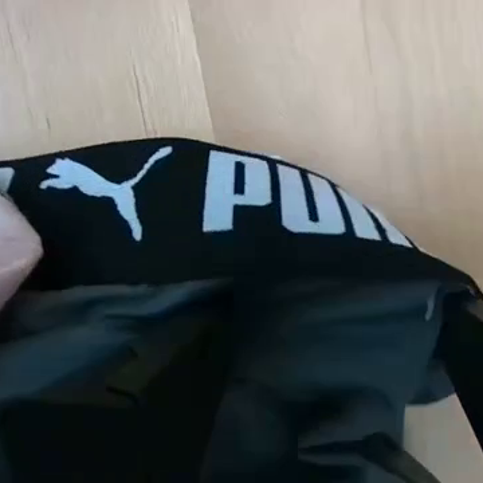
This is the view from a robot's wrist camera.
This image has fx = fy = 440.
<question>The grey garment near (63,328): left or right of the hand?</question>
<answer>left</answer>
